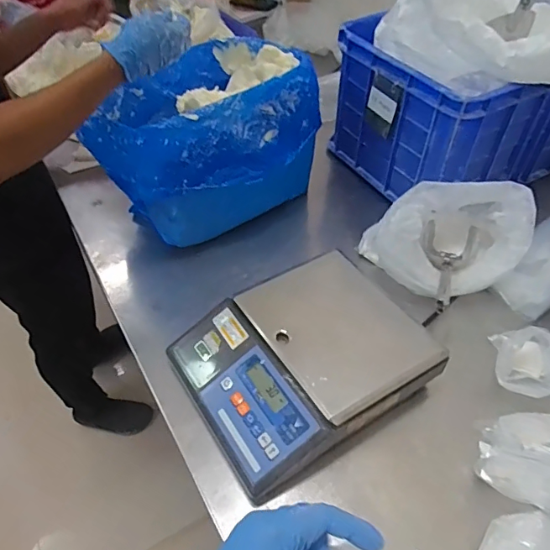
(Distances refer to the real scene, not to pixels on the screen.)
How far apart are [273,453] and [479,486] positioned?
27.2 centimetres

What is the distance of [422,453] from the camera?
638mm

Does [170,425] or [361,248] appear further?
[361,248]

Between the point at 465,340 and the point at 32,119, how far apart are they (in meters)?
0.700

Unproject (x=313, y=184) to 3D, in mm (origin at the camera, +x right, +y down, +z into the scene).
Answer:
(97, -229, 1198)

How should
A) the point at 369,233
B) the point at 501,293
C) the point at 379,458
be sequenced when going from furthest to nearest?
the point at 369,233
the point at 501,293
the point at 379,458

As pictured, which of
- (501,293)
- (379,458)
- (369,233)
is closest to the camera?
(379,458)

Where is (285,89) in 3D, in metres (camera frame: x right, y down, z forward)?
(0.016, -0.305, 0.784)

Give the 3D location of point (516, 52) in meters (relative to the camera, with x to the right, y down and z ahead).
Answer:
(0.367, -0.338, 0.740)

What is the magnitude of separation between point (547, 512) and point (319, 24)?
4.526 ft

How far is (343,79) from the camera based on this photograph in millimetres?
980

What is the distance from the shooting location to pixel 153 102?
2.921 ft

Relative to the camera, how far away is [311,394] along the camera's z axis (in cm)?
58.8

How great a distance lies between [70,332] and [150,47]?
0.904m

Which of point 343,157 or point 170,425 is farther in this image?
point 343,157

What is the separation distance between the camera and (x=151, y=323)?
0.773 metres

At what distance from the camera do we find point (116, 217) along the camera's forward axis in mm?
968

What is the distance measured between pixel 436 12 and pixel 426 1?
0.078 feet

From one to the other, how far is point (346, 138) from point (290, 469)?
73.4 cm

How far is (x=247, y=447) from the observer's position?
1.907ft

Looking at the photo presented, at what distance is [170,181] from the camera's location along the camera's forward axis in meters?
0.747

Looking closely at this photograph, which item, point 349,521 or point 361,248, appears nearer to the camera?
point 349,521
